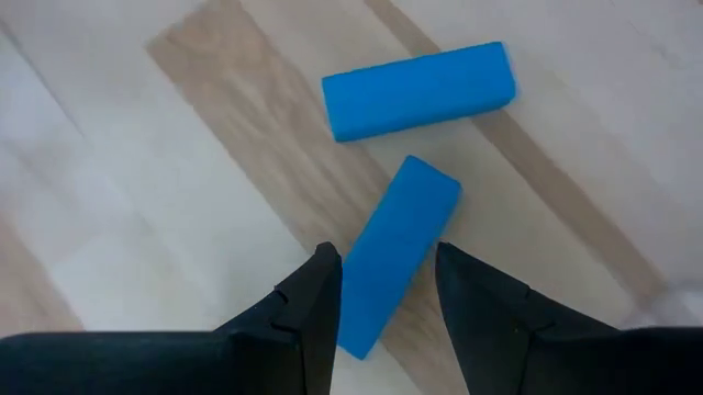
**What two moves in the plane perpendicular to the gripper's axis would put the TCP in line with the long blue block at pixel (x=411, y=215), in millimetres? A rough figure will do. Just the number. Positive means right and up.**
[+11, +5]

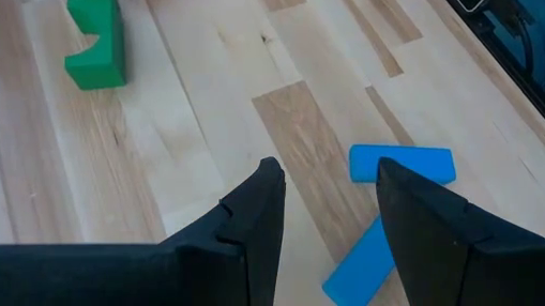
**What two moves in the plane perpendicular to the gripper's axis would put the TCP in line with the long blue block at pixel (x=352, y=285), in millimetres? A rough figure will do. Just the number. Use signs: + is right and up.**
[+22, -109]

